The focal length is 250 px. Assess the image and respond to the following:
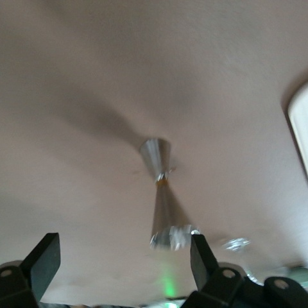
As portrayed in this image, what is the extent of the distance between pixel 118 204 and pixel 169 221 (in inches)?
7.32

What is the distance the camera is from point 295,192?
0.463 metres

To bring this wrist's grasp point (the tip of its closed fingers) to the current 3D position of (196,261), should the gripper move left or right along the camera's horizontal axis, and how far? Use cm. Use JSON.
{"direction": "right", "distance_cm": 4.3}

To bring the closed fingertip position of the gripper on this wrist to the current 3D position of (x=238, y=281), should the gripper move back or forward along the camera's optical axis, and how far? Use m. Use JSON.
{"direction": "back", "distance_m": 0.059}

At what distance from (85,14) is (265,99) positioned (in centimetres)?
20.1

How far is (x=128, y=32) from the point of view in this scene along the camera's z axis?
19.6 centimetres

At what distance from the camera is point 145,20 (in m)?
0.191

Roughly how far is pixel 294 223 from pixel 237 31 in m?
0.530

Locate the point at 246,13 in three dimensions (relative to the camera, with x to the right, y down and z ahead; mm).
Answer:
(73, -112, 201)

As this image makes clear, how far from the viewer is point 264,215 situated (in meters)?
0.523

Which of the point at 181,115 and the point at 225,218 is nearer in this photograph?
the point at 181,115

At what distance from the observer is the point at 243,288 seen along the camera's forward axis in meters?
0.104

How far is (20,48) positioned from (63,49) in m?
0.033

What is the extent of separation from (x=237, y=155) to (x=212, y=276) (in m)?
0.261

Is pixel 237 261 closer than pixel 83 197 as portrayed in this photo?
No

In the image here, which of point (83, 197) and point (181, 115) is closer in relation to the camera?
point (181, 115)

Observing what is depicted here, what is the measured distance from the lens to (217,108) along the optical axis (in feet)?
0.901

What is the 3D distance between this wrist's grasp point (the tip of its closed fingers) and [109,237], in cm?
35.1

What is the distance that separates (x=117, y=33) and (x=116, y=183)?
211 millimetres

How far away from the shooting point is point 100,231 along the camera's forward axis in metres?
0.463

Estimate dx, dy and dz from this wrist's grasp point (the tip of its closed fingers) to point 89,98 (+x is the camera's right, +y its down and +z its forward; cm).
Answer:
(-4.2, -11.8, 7.2)

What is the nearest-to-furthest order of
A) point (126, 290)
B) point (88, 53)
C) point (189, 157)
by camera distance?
point (88, 53)
point (189, 157)
point (126, 290)

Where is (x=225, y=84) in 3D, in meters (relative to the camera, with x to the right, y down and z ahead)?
(0.071, -0.069, 0.251)

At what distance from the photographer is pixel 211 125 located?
292mm

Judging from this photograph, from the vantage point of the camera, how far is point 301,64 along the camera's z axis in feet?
0.816

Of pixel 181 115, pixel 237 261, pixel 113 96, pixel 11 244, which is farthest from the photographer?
pixel 237 261

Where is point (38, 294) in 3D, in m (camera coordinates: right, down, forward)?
(-0.057, 0.069, 0.118)
